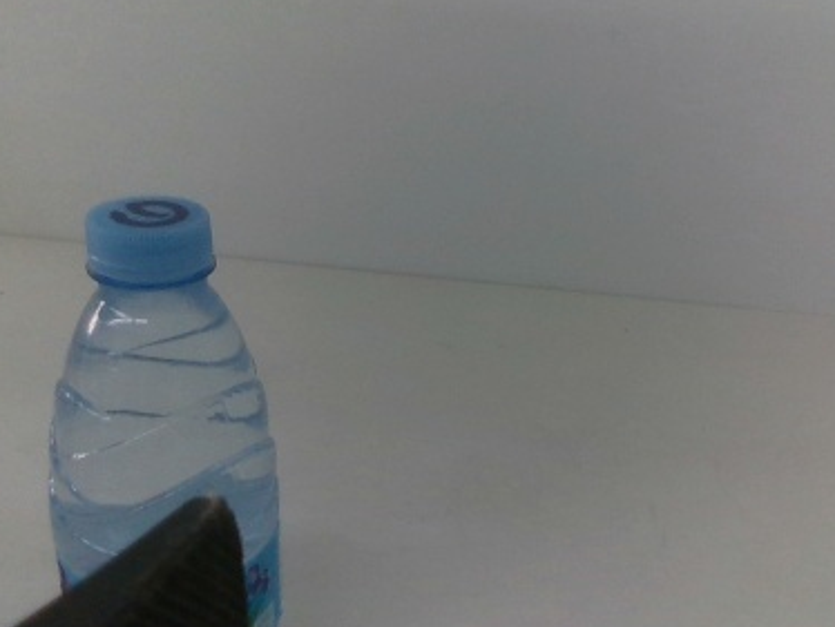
Q1. Find the left/right offset of the bottle relative to the tips of the gripper. Answer in a sentence.
A1. In the left-right direction, the bottle is displaced from the claw by 9.8 centimetres left.

Q2. How much farther forward along the gripper's axis is the bottle than the fingertips? Answer in a sentence.
A2. The remaining forward travel before the fingers are even with the bottle is 14.4 centimetres.

